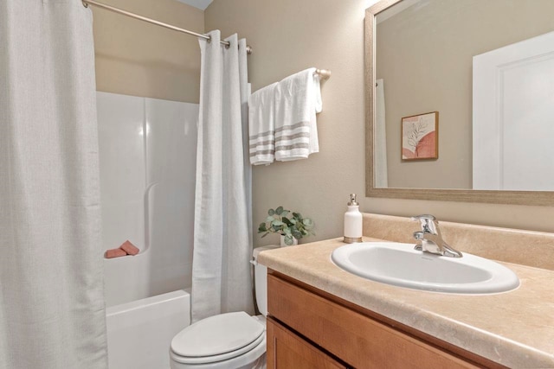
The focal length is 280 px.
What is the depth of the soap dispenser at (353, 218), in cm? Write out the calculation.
Endpoints: (353, 193), (353, 243)
Real size ≈ 18.4 cm
Apparent size = 243 - 193 = 50 px
Distance from the camera = focal length · real size / apparent size = 280 · 18.4 / 50 = 103.0 cm
